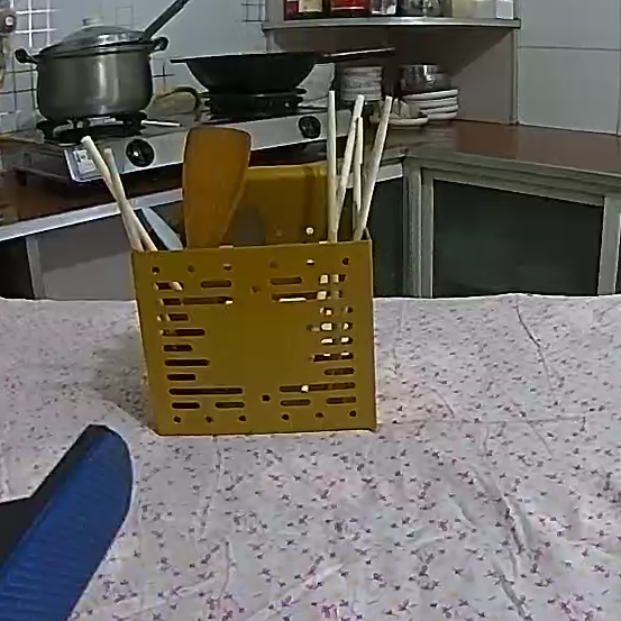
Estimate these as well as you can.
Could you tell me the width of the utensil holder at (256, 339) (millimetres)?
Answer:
It's about 150 millimetres across.
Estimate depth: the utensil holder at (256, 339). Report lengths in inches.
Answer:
Close to 17 inches.
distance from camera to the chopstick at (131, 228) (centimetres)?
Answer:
Its depth is about 41 centimetres.
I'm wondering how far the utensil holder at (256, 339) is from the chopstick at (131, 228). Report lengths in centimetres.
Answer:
11 centimetres or so.
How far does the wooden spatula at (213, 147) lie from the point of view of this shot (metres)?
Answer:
That's 0.46 metres.
